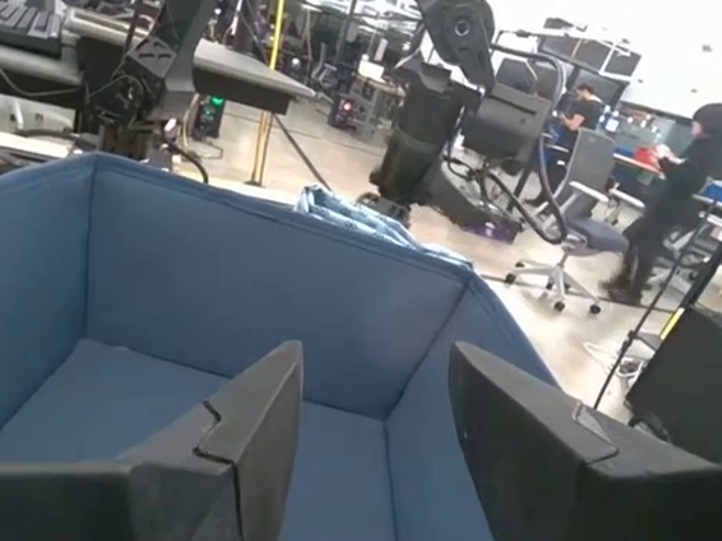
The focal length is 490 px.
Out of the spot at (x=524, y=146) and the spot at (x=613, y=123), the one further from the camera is the spot at (x=613, y=123).
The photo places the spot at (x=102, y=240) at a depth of 31.7cm.
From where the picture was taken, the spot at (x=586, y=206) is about 319.9cm away.
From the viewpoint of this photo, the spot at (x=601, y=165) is 335.7cm away.
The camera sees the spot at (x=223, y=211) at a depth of 31.3cm.
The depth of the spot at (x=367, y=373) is 35.7cm.
